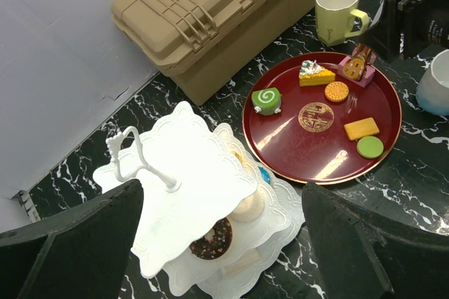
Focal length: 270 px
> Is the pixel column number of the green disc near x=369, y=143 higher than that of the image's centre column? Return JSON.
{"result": "yes"}
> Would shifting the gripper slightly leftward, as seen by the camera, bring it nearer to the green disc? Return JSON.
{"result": "no"}
